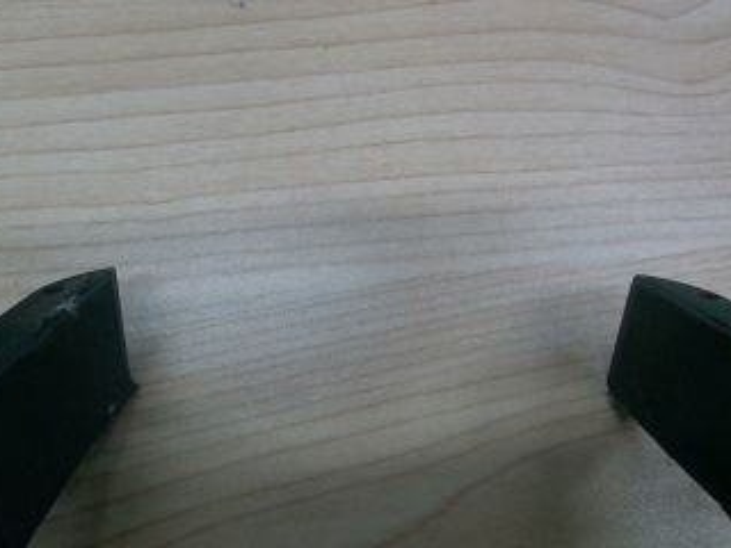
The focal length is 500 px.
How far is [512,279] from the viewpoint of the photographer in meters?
0.11

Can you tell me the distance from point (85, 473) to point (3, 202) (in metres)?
0.07

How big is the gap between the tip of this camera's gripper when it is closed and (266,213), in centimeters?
3.2

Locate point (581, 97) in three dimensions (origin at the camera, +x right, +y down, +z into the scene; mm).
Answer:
(57, -47, 137)

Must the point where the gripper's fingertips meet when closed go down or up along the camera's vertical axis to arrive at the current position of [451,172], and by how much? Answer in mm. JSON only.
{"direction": "up", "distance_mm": 33}

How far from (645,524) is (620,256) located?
0.06 meters

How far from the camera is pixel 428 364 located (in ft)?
0.34

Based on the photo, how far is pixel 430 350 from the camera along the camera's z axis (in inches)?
4.15

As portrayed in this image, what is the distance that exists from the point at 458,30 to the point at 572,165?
2.08 inches

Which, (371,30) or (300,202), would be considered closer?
(300,202)

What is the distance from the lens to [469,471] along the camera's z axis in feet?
0.32

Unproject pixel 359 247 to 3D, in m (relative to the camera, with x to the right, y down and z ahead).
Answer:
(-0.002, -0.006, 0.114)

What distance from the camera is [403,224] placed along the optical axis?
0.12 m

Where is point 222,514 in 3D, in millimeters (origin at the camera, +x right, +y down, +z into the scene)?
(-26, 45, 89)

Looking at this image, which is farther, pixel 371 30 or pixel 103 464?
pixel 371 30

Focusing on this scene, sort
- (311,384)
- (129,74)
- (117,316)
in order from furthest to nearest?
(129,74)
(311,384)
(117,316)

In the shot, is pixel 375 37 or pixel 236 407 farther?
pixel 375 37

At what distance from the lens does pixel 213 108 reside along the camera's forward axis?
127 millimetres

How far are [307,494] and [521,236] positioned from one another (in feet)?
0.24

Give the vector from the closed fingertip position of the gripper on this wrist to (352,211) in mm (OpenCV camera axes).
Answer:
(-3, -22, 4)

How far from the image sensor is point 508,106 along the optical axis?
0.13 meters

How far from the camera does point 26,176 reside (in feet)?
0.38

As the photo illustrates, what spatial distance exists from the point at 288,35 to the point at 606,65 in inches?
3.50

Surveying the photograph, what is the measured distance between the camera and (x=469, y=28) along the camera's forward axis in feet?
0.48

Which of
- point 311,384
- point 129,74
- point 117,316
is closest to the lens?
point 117,316

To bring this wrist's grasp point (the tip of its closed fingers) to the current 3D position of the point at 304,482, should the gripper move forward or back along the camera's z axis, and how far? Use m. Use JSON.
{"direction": "back", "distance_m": 0.021}

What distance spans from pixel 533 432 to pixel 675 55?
0.381ft
